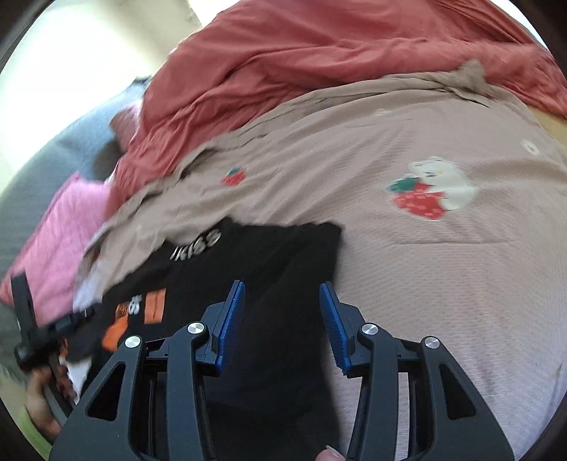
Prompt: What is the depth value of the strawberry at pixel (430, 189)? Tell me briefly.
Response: Estimated at 17.7 cm.

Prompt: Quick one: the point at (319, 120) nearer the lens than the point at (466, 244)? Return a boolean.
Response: False

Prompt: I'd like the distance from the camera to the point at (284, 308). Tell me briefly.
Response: Roughly 17.0 cm.

